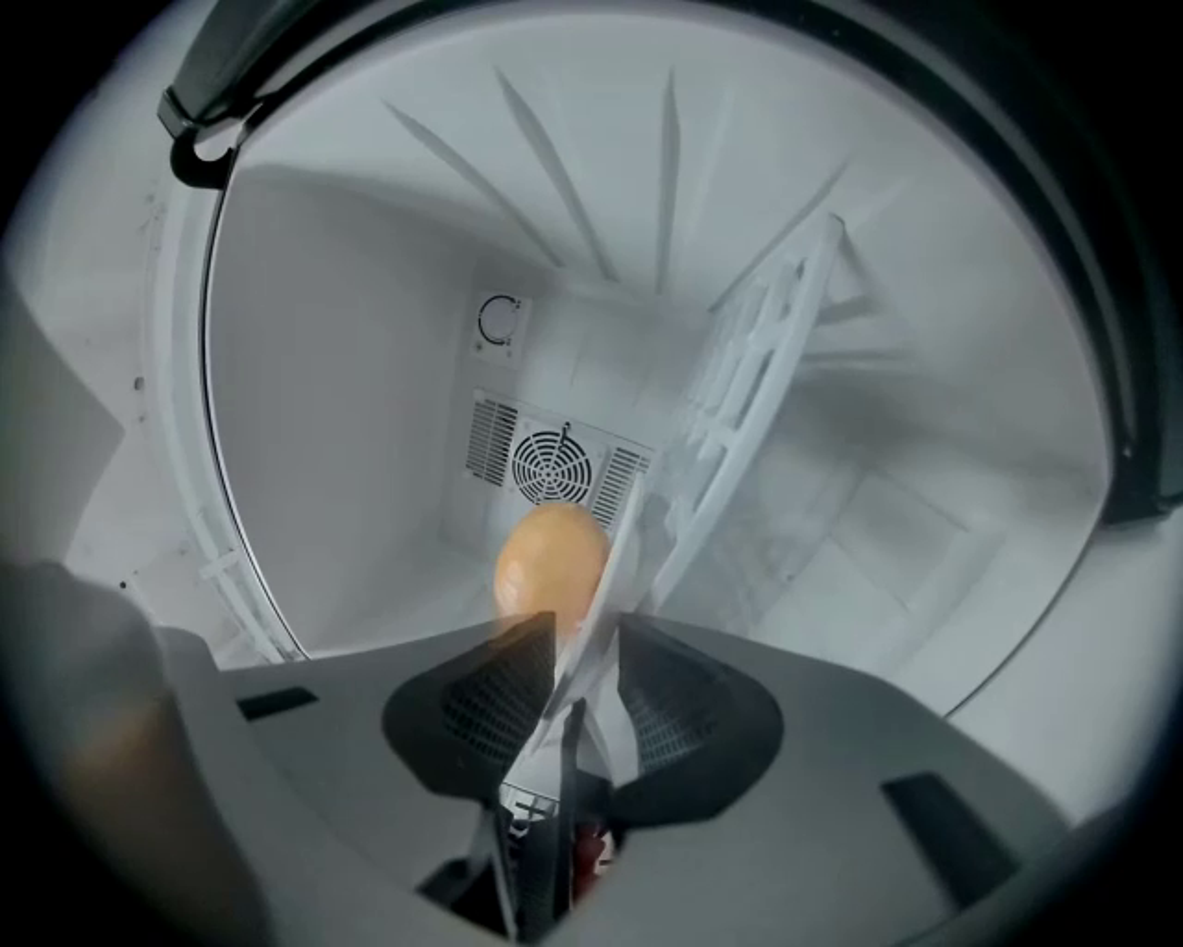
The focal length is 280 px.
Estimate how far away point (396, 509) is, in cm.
25.7
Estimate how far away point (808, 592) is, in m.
0.194
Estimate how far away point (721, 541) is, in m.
0.261
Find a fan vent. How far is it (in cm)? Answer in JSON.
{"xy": [494, 422], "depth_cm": 26.8}
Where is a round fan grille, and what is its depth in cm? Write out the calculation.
Position in the image: (551, 468)
Edges: (512, 468), (590, 465)
Size in the image = √((590 − 512)² + (468 − 465)²) = 78 px
Actual size ≈ 8.0 cm
Depth = focal length × actual size ÷ size in the image = 280 × 8.0 ÷ 78 = 28.7 cm
